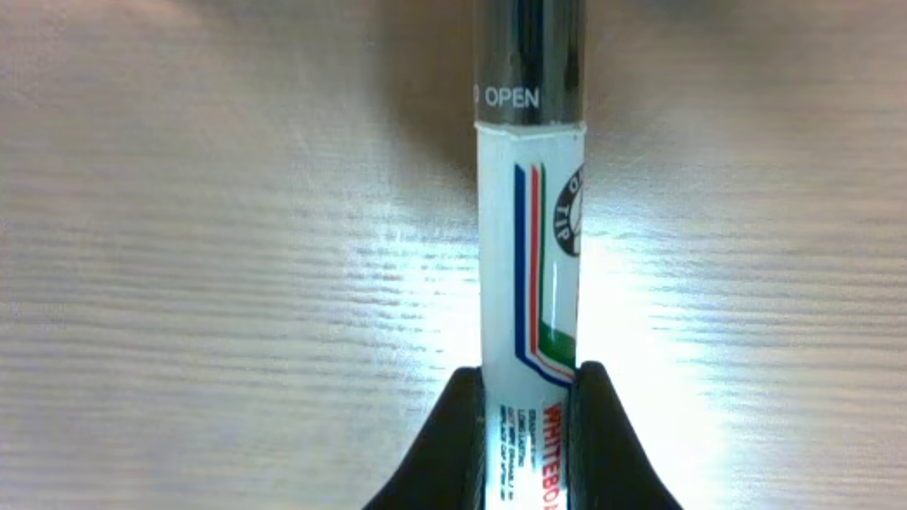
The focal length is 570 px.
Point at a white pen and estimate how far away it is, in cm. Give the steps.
Location: (531, 6)
Endpoints: (479, 197), (581, 197)
Span in the image = 581 - 479 = 102 px
Physical span ≈ 1.4 cm
Distance from the camera = focal length × physical span / span in the image = 570 × 1.4 / 102 = 7.8 cm
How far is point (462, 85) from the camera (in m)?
0.122
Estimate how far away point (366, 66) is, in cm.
12.1
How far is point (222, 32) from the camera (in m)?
0.119
